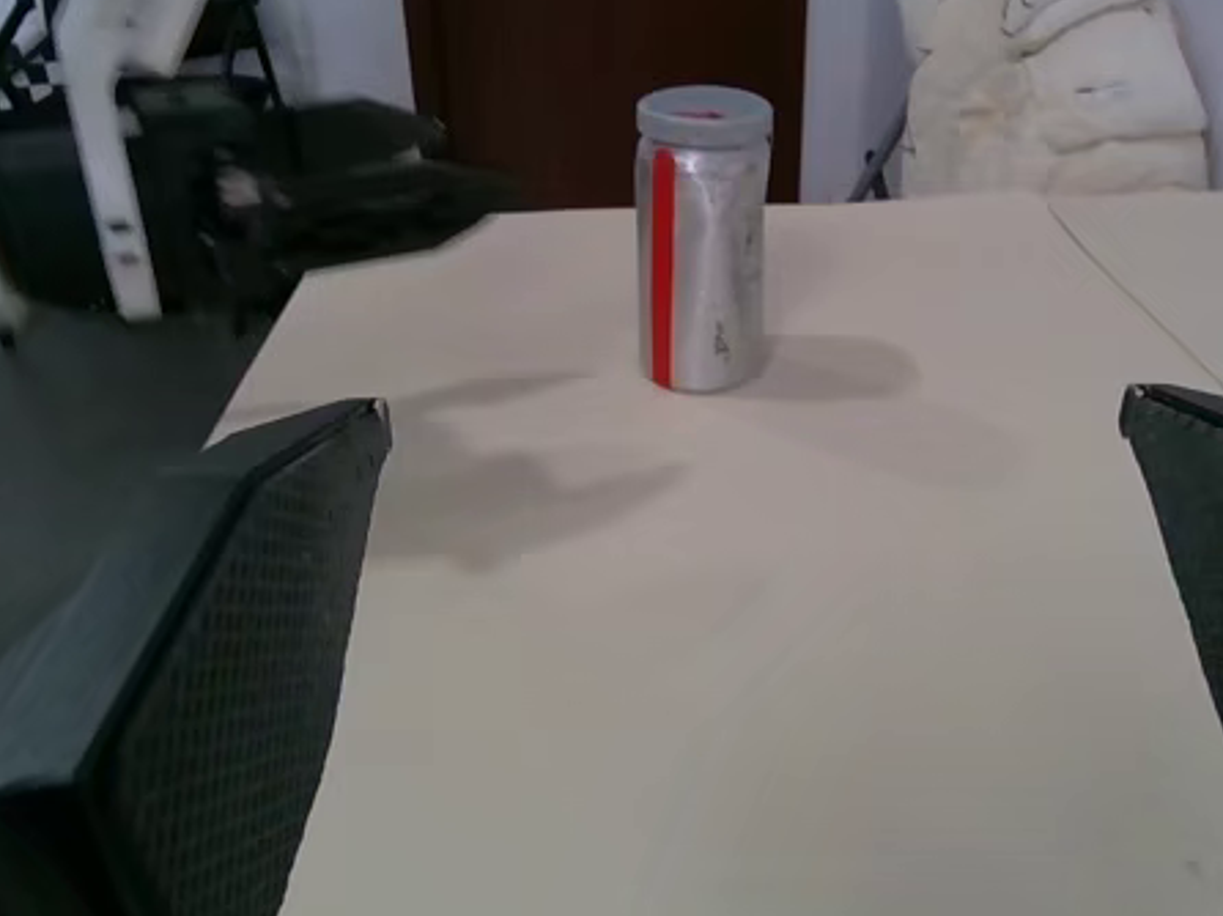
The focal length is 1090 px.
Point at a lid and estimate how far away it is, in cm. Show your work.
Pixel: (681, 116)
Edge pixels: (640, 116), (771, 116)
Span in pixels = 771 - 640 = 131 px
Actual span ~ 4.8 cm
Depth = focal length * actual span / span in pixels = 1090 * 4.8 / 131 = 39.9 cm
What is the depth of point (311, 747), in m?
0.08
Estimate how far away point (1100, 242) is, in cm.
57.4
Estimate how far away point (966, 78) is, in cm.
119.1
